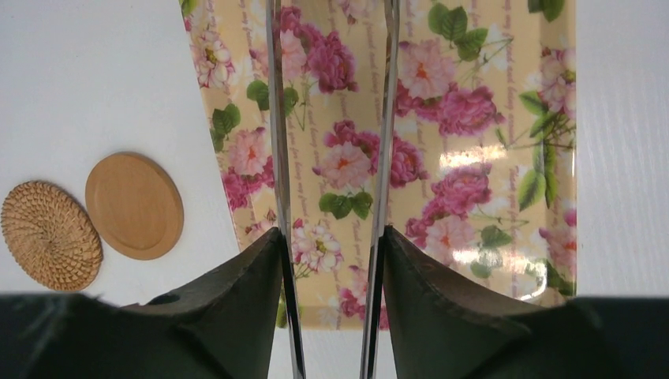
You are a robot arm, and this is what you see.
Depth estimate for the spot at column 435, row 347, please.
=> 2.7 inches
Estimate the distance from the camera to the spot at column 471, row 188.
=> 8.3 inches
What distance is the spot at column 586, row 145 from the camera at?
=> 7.6 inches
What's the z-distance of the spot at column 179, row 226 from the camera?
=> 10.6 inches
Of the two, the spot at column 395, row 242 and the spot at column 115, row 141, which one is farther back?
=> the spot at column 115, row 141
